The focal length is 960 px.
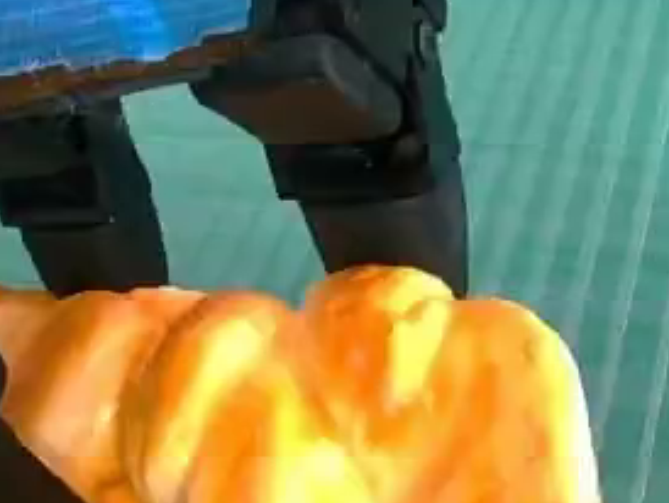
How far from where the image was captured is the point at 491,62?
278 millimetres

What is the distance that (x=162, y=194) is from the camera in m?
0.26

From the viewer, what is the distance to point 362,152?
134mm

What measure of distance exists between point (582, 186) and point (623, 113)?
0.03 metres

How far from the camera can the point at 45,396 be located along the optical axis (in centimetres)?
12.4

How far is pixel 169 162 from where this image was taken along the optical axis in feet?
0.88

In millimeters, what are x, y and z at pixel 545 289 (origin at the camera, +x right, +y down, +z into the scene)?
(47, 8, 224)

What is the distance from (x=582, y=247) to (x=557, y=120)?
0.04 metres

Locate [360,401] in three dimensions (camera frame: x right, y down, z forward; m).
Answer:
(0.003, 0.020, 0.130)

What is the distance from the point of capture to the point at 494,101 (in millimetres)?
267

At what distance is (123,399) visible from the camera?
127 millimetres

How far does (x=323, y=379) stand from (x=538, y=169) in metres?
0.14

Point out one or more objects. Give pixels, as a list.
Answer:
- twisted bread roll [313,479]

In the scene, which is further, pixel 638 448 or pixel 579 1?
pixel 579 1

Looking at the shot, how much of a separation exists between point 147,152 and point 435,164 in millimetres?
156

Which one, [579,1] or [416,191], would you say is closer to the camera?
[416,191]

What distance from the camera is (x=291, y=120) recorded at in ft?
0.40
